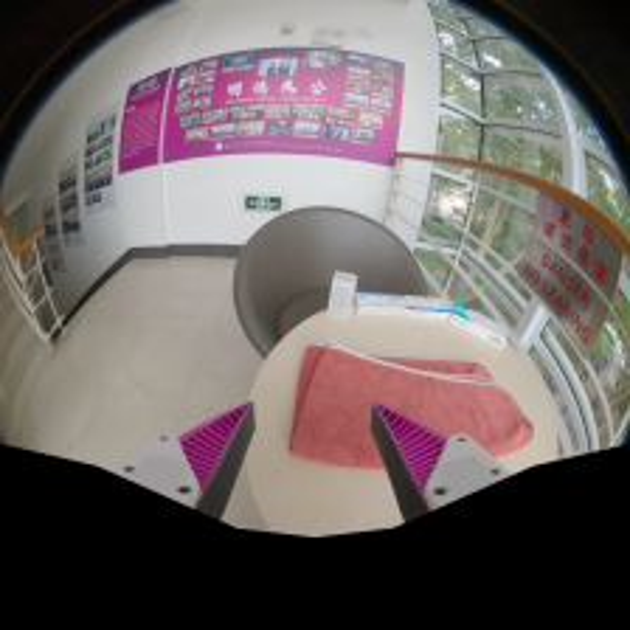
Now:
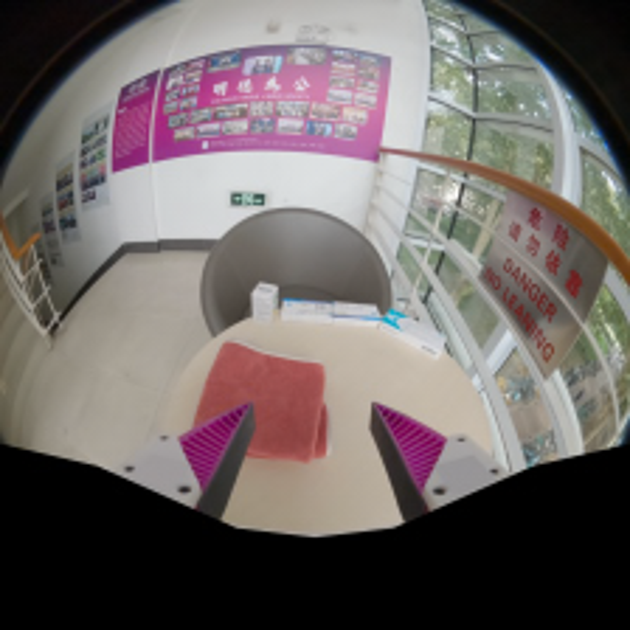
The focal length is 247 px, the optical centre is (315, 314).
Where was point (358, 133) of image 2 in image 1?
[374, 138]
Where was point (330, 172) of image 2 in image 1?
[347, 177]
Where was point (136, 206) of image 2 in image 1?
[144, 209]
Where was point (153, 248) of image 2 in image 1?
[161, 254]
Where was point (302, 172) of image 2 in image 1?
[319, 176]
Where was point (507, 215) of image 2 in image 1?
[541, 215]
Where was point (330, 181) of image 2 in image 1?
[347, 185]
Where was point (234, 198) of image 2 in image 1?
[249, 201]
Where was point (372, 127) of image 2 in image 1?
[388, 132]
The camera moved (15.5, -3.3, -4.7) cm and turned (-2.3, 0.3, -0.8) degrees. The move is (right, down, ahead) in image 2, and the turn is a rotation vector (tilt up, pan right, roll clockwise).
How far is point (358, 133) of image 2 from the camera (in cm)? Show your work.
In image 1: (374, 138)
Lens distortion: too large to triangulate
Depth by eye ~ 163.9 cm
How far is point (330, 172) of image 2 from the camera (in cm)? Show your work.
In image 1: (347, 177)
Lens distortion: too large to triangulate
Depth by eye ~ 189.4 cm
